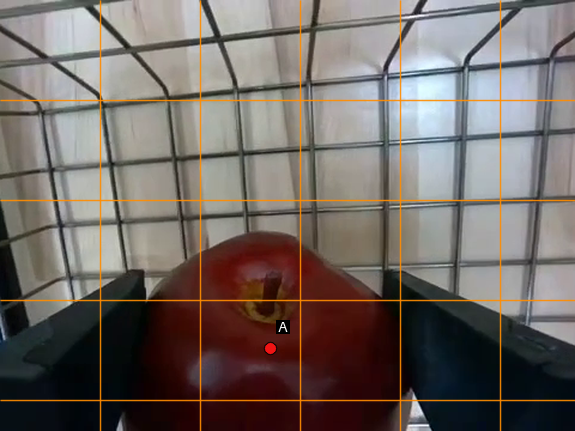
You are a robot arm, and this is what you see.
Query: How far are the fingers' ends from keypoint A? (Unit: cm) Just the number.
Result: 3.0
